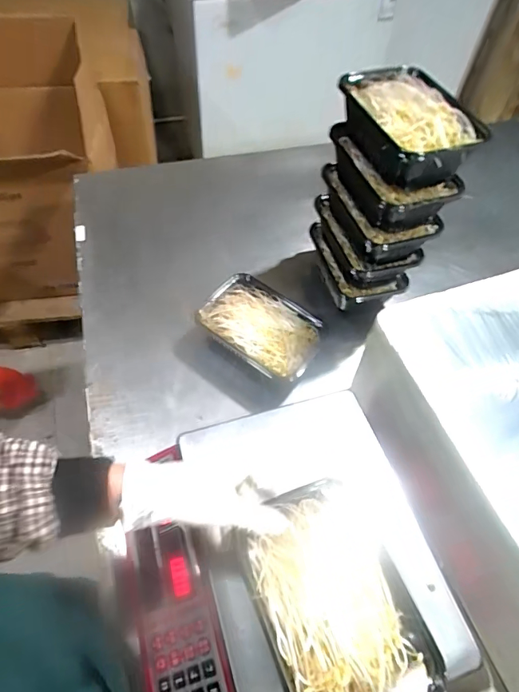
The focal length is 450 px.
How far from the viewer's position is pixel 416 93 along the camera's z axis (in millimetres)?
535

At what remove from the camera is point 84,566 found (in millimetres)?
528

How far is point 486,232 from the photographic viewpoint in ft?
3.090

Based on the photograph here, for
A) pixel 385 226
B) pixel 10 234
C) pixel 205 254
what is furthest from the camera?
pixel 10 234

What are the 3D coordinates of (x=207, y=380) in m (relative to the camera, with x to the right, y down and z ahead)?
(-0.081, 0.054, 0.694)

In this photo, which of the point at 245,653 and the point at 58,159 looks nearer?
the point at 245,653

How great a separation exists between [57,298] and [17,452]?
1.315 meters

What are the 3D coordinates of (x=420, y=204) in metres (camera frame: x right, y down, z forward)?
(0.192, -0.169, 0.533)

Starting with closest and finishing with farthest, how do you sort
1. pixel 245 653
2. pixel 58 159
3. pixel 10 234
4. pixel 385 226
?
1. pixel 245 653
2. pixel 385 226
3. pixel 58 159
4. pixel 10 234

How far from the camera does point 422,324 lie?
20.33 inches

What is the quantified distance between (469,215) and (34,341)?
59.25 inches

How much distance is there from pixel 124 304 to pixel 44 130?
0.999 m

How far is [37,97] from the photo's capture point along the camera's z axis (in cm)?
133.7

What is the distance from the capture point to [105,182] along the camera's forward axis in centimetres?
89.5

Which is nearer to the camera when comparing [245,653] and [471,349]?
[245,653]

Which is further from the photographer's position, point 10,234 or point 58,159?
point 10,234

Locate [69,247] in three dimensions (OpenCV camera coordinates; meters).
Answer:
(-0.588, -0.304, 1.376)

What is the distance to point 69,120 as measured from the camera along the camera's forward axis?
138.0cm

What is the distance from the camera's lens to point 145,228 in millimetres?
851

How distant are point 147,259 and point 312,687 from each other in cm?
69.4

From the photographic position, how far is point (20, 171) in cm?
113.8

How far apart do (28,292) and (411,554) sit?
4.763 feet

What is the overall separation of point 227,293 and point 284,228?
0.783ft
